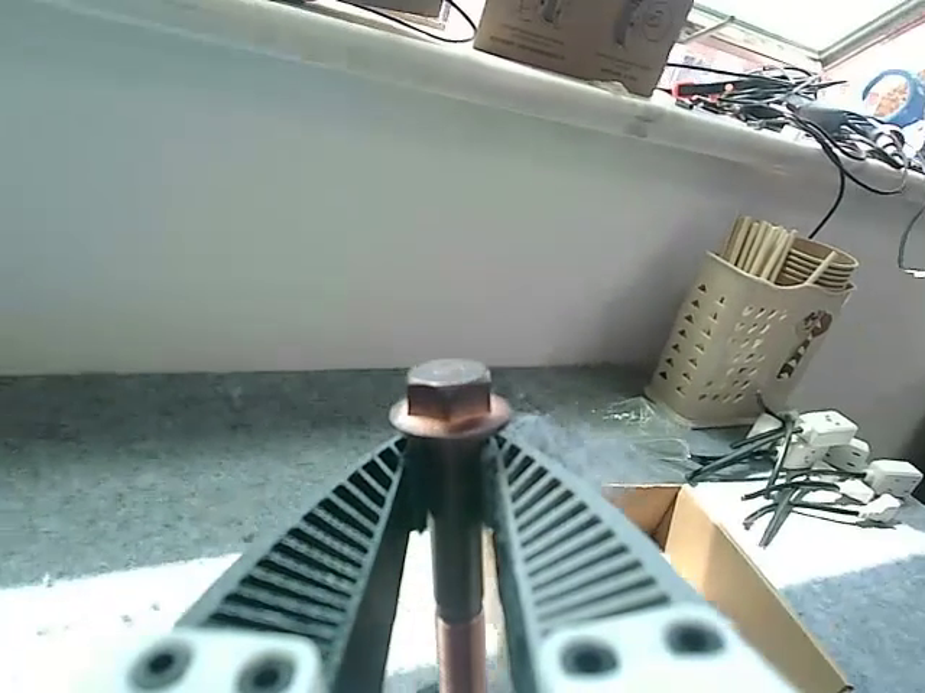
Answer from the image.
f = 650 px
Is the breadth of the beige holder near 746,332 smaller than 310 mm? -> yes
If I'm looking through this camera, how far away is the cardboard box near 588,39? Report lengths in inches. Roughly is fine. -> 20 in
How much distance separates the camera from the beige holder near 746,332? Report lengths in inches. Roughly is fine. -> 24 in
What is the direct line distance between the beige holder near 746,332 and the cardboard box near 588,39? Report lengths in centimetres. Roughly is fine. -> 30 cm
